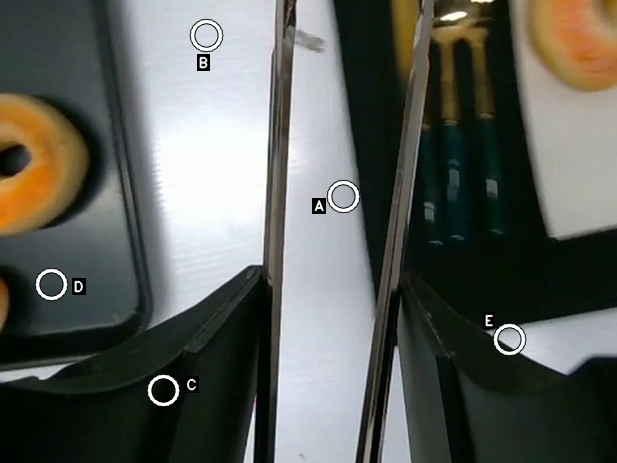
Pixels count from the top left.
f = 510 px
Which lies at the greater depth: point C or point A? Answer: Point A.
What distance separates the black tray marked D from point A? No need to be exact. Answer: 0.21 m.
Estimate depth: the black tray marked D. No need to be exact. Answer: 0.36 m.
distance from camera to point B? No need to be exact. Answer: 0.34 m.
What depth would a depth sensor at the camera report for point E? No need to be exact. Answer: 0.37 m.
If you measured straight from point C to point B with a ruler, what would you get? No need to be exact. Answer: 0.31 m.
